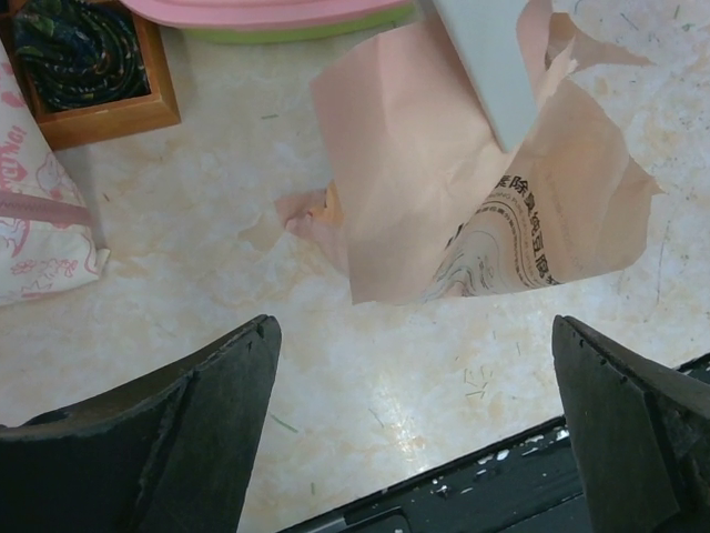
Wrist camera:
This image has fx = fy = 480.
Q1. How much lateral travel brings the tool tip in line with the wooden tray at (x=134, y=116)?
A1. 9 inches to the left, roughly.

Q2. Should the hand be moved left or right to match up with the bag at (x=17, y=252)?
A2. Left for the bag at (x=17, y=252).

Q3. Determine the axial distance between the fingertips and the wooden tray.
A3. Roughly 10 inches ahead of the tips.

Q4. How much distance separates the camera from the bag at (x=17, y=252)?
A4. The camera is 13 inches from the bag at (x=17, y=252).

